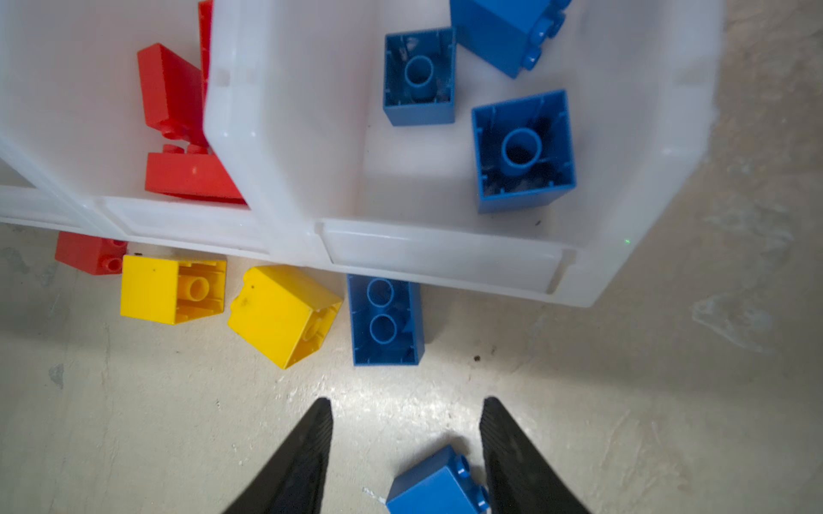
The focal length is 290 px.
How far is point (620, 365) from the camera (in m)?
0.134
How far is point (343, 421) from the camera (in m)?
0.165
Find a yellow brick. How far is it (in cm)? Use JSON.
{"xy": [284, 309], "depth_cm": 13.7}
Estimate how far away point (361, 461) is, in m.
0.162
